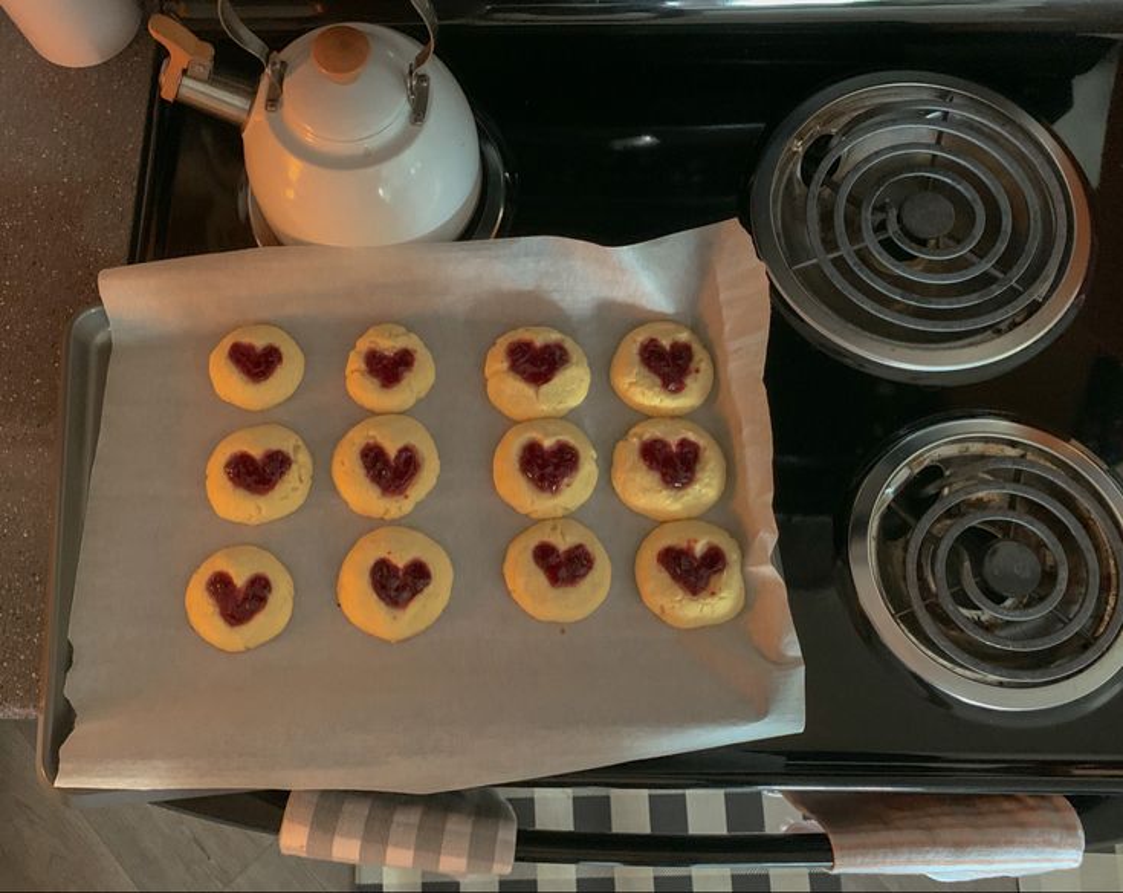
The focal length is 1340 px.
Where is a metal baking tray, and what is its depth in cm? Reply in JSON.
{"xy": [67, 549], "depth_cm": 88.2}
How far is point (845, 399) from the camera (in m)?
0.91
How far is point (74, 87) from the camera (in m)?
0.99
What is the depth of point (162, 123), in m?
0.94
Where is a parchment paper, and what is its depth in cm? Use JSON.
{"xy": [480, 638], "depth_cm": 88.3}
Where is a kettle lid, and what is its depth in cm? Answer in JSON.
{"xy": [344, 83], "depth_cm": 81.9}
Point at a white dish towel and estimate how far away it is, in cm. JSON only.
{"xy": [943, 832], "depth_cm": 82.2}
